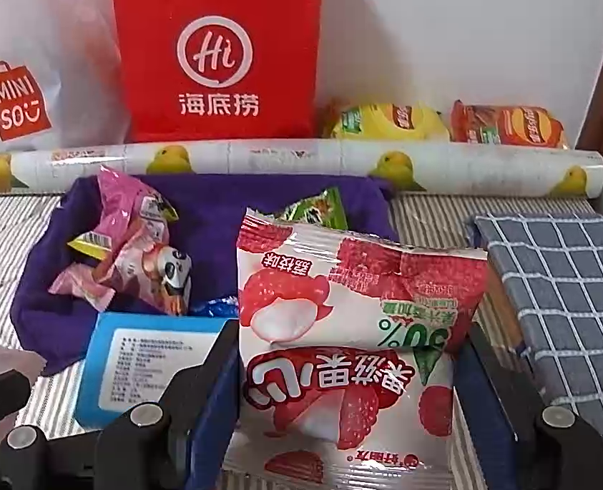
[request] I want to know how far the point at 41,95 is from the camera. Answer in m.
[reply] 0.43 metres
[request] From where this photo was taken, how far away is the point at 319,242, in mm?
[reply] 111 millimetres
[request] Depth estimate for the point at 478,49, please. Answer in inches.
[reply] 21 inches
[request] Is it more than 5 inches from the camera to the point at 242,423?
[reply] no
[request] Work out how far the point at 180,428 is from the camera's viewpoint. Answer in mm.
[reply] 73 millimetres
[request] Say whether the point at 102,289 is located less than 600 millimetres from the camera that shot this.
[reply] yes
